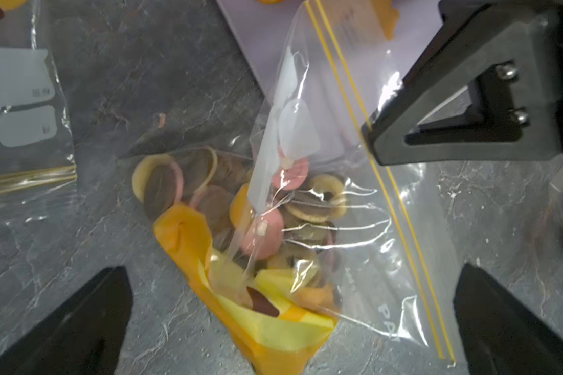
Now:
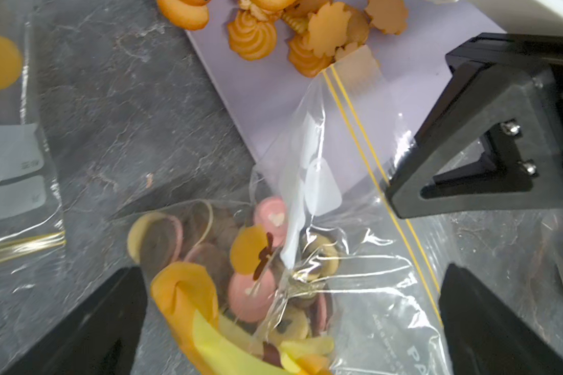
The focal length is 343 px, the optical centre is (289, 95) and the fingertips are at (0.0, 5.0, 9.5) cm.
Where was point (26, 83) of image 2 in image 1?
[36, 6]
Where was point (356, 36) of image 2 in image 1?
out of view
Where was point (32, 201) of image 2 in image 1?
[43, 132]
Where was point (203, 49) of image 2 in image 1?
out of view
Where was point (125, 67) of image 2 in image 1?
[137, 3]
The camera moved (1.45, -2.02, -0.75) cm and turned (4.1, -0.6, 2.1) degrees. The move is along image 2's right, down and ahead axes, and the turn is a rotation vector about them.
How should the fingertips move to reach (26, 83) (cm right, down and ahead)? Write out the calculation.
Match in image 1: (36, 6)
Lens distortion: small, but non-square pixels can throw off triangulation
Estimated depth: about 19.1 cm
Right of the camera = (x - centre x) * depth / focal length = (26 - 289) * 19.1 / 343 = -14.6 cm
Down from the camera = (y - centre y) * depth / focal length = (83 - 95) * 19.1 / 343 = -0.7 cm
Offset = (right, down, depth) - fingertips = (-14.6, -0.7, 19.1) - (0.0, 5.0, 9.5) = (-14.6, -5.7, 9.6) cm
Would closing now pinch that exact spot? no
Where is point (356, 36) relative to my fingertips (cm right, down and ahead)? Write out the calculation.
Match in image 1: out of view, so can't triangulate
Estimated depth: about 29.9 cm
Right of the camera: about 5.8 cm
Down from the camera: about -4.8 cm
Offset = (right, down, depth) - fingertips = (5.8, -4.8, 29.9) - (0.0, 5.0, 9.5) = (5.8, -9.8, 20.4) cm
Would closing now pinch that exact spot? no
